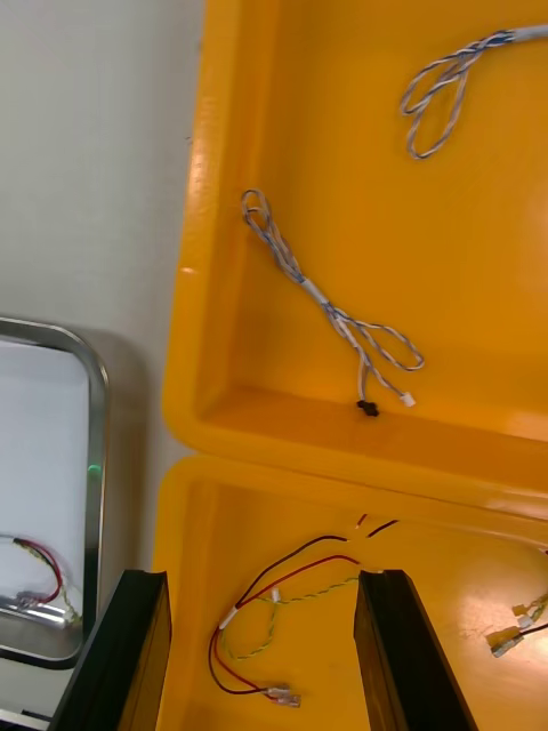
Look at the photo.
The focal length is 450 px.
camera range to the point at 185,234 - 21.2 cm
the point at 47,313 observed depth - 30.0 cm
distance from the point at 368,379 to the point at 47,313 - 21.5 cm
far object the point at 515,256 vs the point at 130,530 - the point at 130,530
